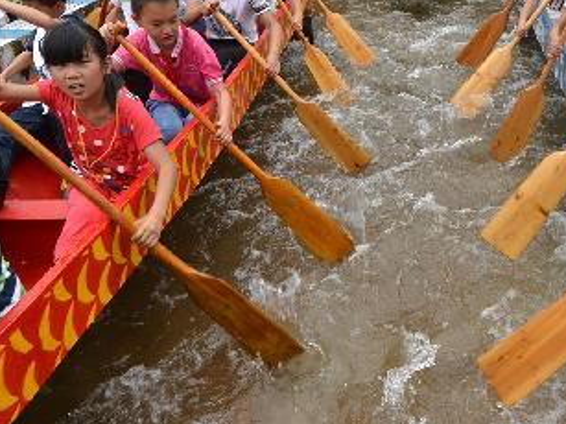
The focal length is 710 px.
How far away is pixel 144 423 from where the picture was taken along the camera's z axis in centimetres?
391

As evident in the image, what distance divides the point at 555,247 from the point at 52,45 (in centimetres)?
342

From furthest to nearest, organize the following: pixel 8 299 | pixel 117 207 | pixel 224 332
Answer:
pixel 224 332, pixel 117 207, pixel 8 299

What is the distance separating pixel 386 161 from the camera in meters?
6.36

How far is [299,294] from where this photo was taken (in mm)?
4793

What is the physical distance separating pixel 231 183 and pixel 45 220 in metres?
2.42

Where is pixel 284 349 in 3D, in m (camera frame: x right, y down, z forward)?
(0.04, 0.77, 4.05)

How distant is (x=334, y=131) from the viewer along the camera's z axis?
6041 millimetres

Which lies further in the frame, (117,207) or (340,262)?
(340,262)

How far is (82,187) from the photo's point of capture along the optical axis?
3.46 metres

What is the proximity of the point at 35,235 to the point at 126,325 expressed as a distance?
864 mm

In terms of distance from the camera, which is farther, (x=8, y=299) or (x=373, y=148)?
(x=373, y=148)

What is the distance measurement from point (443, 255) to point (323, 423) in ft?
5.64

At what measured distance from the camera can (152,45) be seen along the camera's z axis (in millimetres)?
5358

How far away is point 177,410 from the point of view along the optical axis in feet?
13.0

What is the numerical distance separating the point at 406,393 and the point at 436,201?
7.13 ft

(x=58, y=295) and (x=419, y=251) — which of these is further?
(x=419, y=251)

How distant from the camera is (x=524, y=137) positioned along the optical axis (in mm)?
5884

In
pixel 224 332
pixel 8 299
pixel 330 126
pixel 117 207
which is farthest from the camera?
pixel 330 126

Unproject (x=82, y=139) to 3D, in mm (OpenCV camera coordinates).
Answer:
(-1061, -400, 4233)

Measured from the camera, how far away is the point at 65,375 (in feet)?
14.2

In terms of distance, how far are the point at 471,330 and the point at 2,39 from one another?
18.6ft

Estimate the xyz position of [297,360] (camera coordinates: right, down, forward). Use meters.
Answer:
(0.12, 0.86, 4.18)
